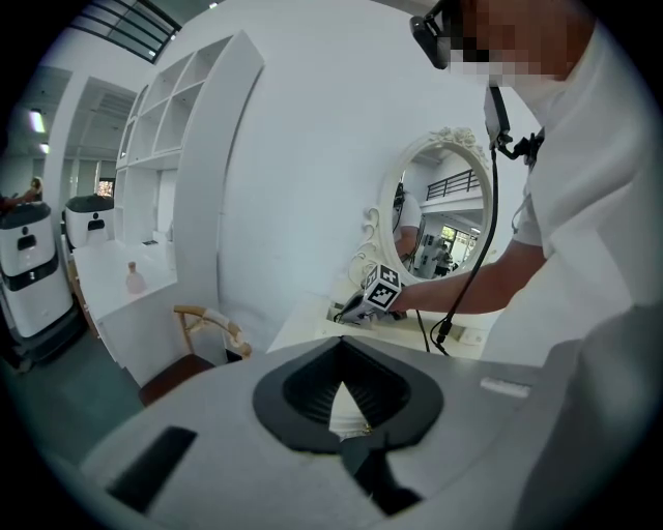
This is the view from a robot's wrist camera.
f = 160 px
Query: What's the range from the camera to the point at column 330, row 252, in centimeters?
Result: Roughly 65.5cm.
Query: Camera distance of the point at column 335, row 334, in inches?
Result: Roughly 16.2in.
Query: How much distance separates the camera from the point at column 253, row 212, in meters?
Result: Roughly 0.648m.
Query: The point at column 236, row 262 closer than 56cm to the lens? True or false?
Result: False.
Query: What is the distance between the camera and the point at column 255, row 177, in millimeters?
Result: Roughly 603mm.
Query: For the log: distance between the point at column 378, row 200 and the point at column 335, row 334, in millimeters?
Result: Roughly 502mm.
